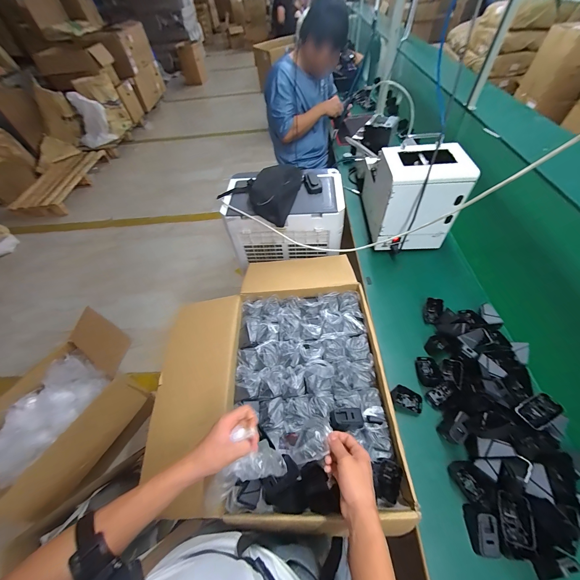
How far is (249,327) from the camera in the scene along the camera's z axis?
2.399 feet

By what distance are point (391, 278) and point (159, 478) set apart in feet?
2.991

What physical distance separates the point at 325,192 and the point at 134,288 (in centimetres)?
153.9

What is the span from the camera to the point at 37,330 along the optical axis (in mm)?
1579

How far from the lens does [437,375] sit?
0.619 m

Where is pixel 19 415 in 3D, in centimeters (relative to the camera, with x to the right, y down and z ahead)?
(-101.3, 46.9, 93.9)

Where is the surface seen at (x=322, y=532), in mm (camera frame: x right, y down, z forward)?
(61, 460, 476)

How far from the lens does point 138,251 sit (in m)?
1.948

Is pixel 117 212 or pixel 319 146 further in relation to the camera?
pixel 117 212

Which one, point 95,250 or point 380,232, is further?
point 95,250

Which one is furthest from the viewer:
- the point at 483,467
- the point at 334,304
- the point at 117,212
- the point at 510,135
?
the point at 117,212

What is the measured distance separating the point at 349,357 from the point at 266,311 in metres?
0.277

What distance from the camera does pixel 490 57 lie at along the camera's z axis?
1.402 m

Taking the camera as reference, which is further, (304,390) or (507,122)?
(507,122)

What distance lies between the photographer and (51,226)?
1865mm

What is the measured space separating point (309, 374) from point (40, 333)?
1864 mm

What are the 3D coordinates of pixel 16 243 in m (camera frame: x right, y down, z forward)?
(-1.847, -0.317, 1.696)

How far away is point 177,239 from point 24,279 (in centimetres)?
98.1

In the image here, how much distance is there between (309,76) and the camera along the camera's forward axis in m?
1.460

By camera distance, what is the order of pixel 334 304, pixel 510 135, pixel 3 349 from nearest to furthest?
pixel 334 304 < pixel 3 349 < pixel 510 135

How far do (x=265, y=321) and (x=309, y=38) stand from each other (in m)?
1.452

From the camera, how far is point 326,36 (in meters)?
1.269

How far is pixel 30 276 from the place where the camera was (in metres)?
1.653
